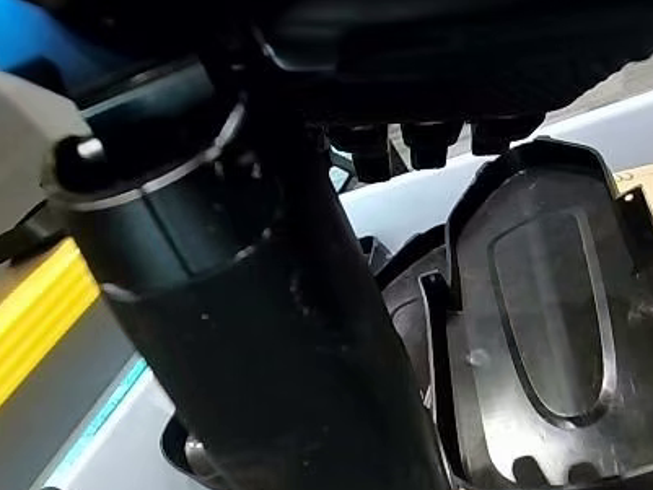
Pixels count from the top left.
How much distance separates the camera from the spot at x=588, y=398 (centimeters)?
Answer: 20.0
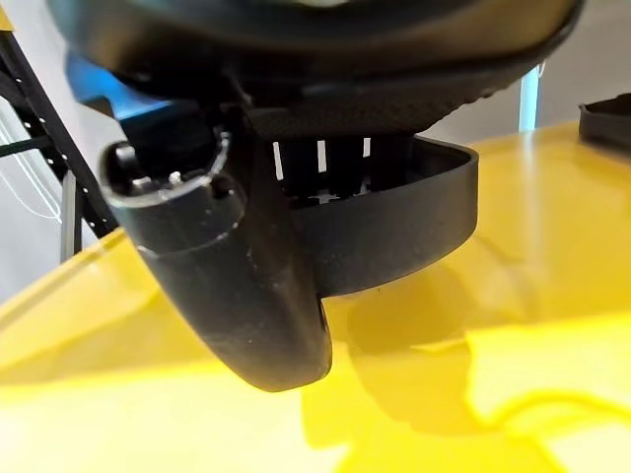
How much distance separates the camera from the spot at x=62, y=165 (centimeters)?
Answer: 59.0
